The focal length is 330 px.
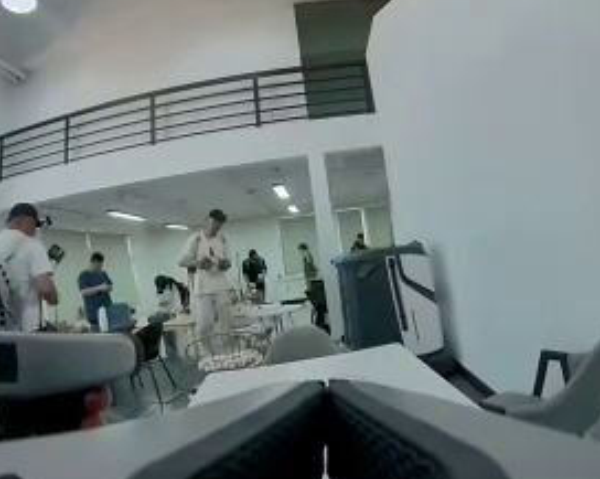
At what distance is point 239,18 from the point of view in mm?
4286

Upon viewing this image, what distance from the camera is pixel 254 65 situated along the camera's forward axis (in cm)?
428.2

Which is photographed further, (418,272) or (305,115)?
(305,115)

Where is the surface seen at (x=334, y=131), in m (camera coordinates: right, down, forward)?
(0.425, -1.382, 4.072)

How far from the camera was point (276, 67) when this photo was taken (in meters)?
4.267

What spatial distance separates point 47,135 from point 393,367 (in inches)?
227.10

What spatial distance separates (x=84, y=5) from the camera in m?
4.396

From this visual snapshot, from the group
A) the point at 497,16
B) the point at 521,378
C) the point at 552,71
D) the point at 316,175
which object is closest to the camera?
the point at 552,71

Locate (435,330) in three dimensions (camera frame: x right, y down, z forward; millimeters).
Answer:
(1034, 708, 2383)

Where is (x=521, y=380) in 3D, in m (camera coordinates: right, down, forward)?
(1.125, 0.747, 1.425)

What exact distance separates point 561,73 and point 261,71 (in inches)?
159.69

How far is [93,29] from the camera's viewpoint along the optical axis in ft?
14.465

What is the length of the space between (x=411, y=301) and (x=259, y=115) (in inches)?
121.12

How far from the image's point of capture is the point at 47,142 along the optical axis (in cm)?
438.0

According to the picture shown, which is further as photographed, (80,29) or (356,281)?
(80,29)

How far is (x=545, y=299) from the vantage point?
1.198 meters

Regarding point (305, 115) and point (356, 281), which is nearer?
point (356, 281)

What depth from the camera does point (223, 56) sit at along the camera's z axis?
4.304 meters

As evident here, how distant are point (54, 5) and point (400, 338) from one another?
7258 mm

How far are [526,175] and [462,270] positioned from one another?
3.023ft

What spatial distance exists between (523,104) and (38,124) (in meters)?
6.113

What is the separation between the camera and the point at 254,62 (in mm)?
4282

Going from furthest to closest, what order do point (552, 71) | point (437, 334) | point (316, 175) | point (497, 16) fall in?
1. point (316, 175)
2. point (437, 334)
3. point (497, 16)
4. point (552, 71)
